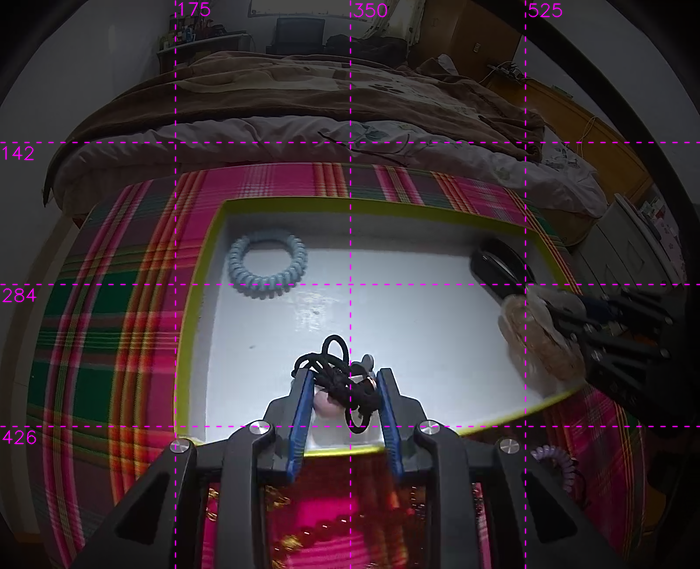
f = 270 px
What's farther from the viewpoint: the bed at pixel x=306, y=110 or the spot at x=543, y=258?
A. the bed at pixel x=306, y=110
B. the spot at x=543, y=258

A. the bed at pixel x=306, y=110

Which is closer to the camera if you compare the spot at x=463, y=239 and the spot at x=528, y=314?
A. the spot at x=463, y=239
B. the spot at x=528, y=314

B. the spot at x=528, y=314

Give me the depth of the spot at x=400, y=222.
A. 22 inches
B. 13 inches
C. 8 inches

C. 8 inches

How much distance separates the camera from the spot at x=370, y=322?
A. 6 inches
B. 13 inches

A. 6 inches

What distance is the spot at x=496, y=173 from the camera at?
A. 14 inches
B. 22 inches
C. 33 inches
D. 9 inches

B. 22 inches

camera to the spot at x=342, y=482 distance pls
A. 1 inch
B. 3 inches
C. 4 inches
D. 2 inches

C. 4 inches

